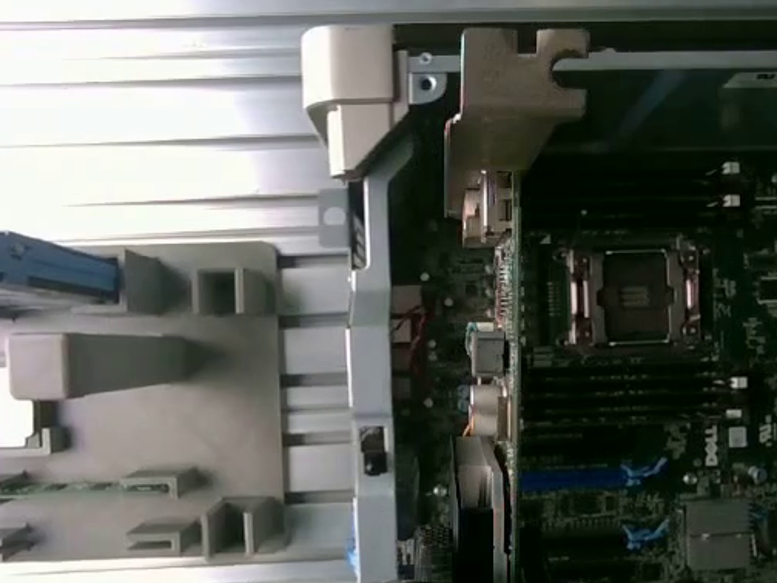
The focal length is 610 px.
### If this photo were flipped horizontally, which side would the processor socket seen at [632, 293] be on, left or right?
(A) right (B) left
(B)

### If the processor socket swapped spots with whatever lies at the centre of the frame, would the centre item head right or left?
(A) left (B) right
(B)

